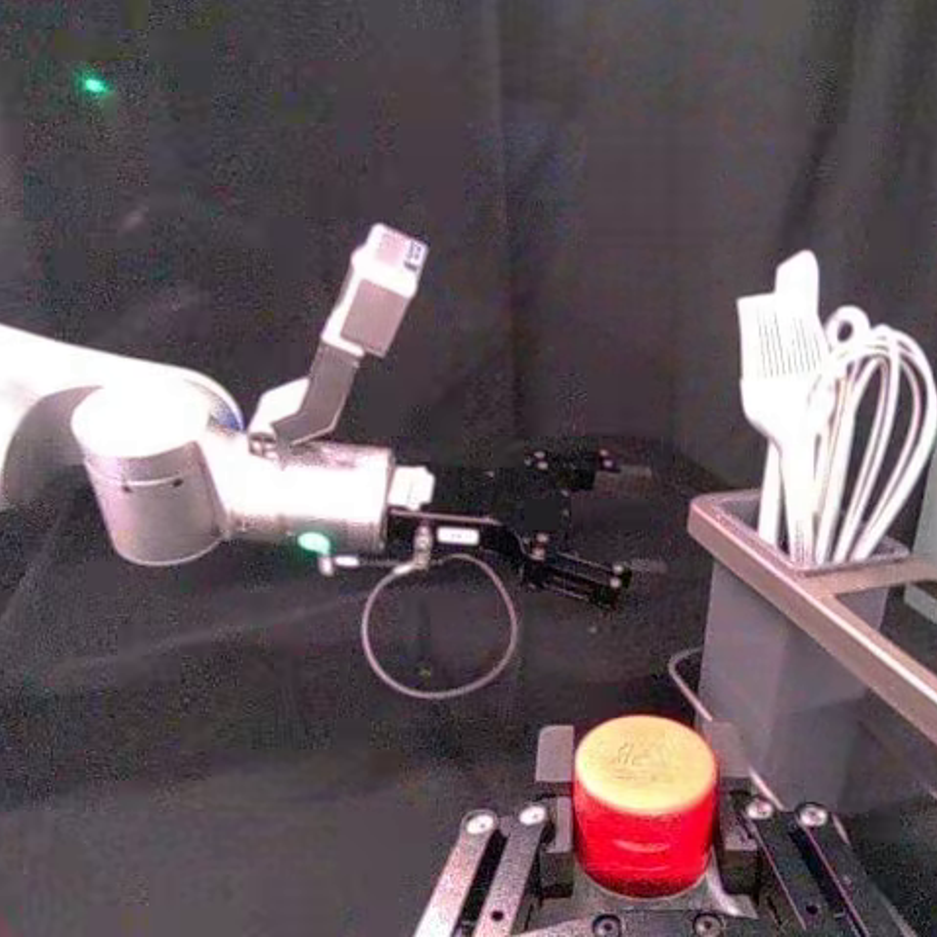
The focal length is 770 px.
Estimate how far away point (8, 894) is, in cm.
31.5
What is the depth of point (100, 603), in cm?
51.2
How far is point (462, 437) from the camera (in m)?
0.855
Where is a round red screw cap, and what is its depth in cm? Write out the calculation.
Pixel: (644, 804)
Endpoints: (645, 716), (645, 894)
Apparent span = 894 - 716 = 178 px
Physical span: about 2.9 cm
Depth = focal length * physical span / apparent span = 770 * 2.9 / 178 = 12.5 cm
